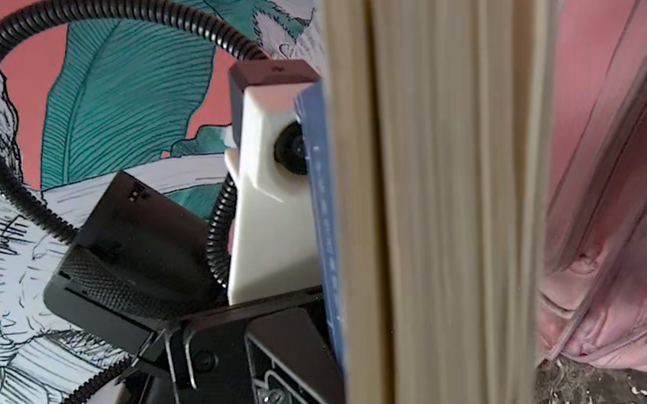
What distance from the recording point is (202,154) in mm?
851

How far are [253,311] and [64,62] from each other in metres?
0.741

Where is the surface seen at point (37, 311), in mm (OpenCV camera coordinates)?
(-376, 143, 795)

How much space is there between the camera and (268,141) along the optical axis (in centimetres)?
18.0

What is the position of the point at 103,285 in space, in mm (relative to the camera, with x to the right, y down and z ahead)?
(-94, 36, 255)

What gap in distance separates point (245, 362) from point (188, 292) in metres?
0.076

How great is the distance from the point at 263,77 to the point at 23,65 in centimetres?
75.3

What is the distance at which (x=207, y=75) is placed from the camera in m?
0.864

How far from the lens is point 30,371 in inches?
30.91

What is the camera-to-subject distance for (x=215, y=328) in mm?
191

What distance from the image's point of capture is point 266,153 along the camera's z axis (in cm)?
18.2

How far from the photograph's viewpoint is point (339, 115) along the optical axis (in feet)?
0.196

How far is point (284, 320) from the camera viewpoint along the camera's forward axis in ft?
0.621

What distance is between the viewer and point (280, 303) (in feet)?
0.660

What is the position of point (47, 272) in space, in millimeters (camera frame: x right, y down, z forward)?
(-364, 96, 802)

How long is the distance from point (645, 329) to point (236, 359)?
0.183m

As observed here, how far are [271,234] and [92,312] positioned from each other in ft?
0.376
